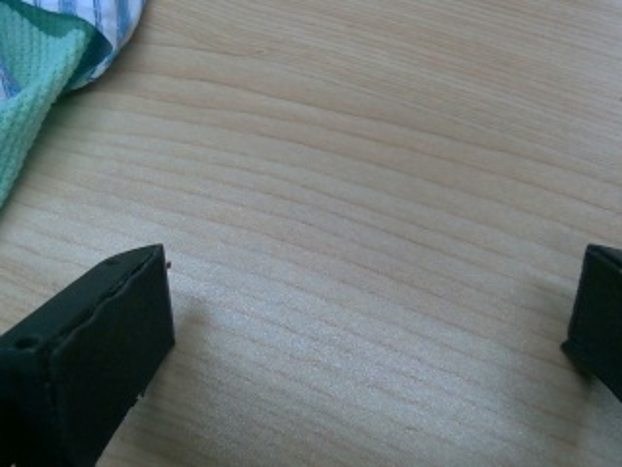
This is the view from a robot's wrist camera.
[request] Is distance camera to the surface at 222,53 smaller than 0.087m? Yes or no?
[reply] no
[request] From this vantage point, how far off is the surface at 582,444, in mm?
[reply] Its depth is about 82mm.
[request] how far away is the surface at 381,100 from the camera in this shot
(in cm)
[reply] It's 12.7cm away.
